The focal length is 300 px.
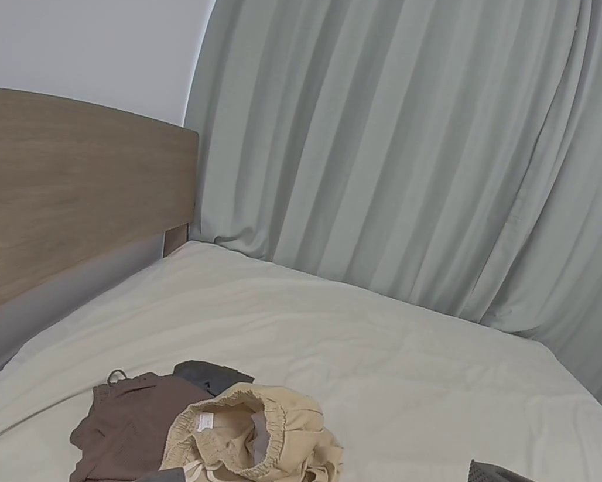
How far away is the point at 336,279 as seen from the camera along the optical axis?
1412 mm

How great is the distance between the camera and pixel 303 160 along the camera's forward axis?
4.220 ft

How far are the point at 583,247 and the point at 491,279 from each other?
0.557 meters

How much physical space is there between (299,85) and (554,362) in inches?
68.46

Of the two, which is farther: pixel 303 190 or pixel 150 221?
pixel 303 190

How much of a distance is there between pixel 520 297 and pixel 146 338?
63.39 inches

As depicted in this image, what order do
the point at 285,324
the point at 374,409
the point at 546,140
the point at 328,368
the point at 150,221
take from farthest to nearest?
the point at 546,140
the point at 150,221
the point at 285,324
the point at 328,368
the point at 374,409

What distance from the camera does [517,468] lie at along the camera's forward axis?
440mm

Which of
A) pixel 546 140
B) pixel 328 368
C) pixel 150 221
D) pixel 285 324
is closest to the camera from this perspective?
pixel 328 368

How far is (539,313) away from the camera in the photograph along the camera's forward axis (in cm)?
127.8

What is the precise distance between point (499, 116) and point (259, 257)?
49.48 inches

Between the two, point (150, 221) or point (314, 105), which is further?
point (314, 105)

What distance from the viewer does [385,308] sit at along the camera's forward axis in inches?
47.25

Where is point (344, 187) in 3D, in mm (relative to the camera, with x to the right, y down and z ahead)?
(180, -226, 1288)

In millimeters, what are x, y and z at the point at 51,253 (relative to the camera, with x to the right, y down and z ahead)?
(-549, -4, 573)

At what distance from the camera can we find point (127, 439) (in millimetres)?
314

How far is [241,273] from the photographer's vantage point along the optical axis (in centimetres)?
112.2

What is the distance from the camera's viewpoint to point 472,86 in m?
1.164

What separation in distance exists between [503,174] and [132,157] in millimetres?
1440

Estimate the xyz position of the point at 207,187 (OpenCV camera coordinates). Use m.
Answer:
(-0.389, -0.235, 1.282)

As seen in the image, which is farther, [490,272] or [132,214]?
[490,272]

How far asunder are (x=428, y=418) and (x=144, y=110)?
1.242 m

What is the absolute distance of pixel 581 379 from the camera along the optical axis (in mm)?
1284
